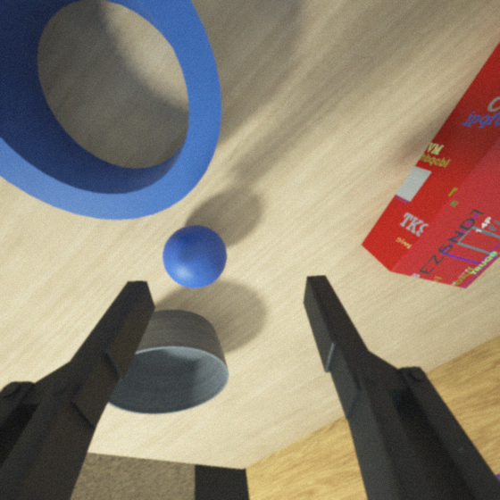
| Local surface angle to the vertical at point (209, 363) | 14 degrees |
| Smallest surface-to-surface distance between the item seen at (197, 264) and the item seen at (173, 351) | 2.0 in |
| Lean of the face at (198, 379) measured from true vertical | 12 degrees |
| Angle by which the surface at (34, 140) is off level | 90 degrees |
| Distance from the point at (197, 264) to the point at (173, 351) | 6.1 in |
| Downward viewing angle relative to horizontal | 55 degrees |
